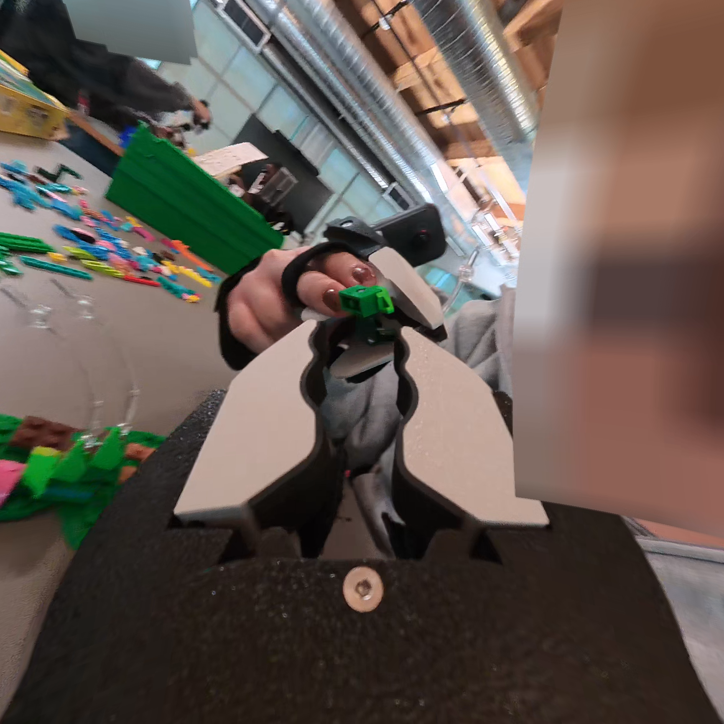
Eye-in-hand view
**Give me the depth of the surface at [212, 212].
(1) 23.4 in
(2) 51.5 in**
(1)

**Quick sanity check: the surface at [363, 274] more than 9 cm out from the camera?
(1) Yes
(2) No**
(1)

